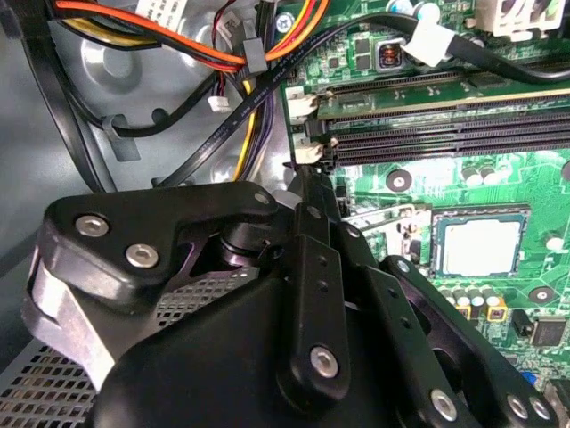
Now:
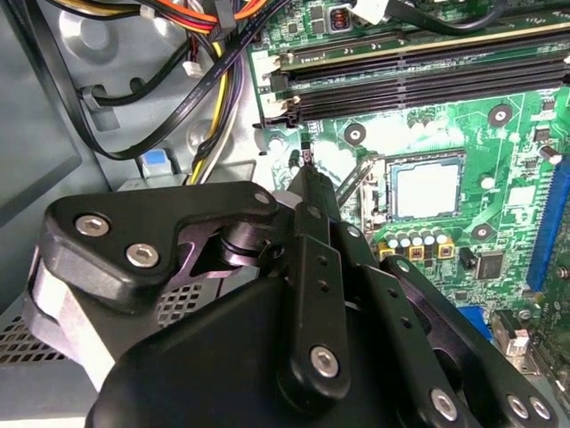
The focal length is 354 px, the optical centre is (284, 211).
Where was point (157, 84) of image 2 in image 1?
[181, 116]
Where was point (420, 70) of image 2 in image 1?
[483, 114]
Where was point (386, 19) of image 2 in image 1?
[446, 57]
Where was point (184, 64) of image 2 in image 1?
[210, 99]
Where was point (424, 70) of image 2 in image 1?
[487, 115]
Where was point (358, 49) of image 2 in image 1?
[411, 94]
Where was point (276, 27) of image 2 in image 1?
[315, 60]
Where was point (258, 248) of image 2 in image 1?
moved
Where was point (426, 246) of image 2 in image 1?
[473, 307]
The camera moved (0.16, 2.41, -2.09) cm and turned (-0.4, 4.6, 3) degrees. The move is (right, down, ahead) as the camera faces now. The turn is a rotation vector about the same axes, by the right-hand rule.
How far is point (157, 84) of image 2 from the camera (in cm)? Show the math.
Same point in image 1: (181, 116)
Lens distortion: small
With the camera's turn undone = (181, 116) rotated by (0.4, -4.6, -3) degrees = (144, 117)
Parallax in y = 117 - 84 = 33 px
Pixels from centre = 117 - 211 = -94 px
Depth = (focal length × move down - pixels from centre × move ahead) / parallax = (354 × 2.41 - (-94) × (-2.09)) / 33 = (853.14 - 196.46) / 33 = 656.68 / 33 = 19.9 cm
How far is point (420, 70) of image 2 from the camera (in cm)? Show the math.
Same point in image 1: (483, 114)
Lens distortion: small
With the camera's turn undone = (483, 114) rotated by (0.4, -4.6, -3) degrees = (442, 106)
Parallax in y = 106 - 70 = 36 px
Pixels from centre = 106 - 211 = -105 px
Depth = (focal length × move down - pixels from centre × move ahead) / parallax = (354 × 2.41 - (-105) × (-2.09)) / 36 = (853.14 - 219.45) / 36 = 633.69 / 36 = 17.6 cm
